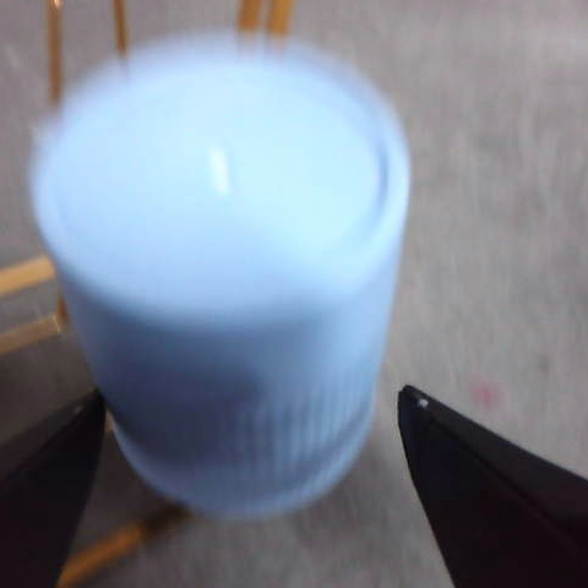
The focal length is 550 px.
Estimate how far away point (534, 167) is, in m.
0.36
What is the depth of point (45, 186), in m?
0.09
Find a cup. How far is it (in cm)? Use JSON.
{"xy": [221, 257], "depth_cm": 8.7}
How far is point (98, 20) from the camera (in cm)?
40.4
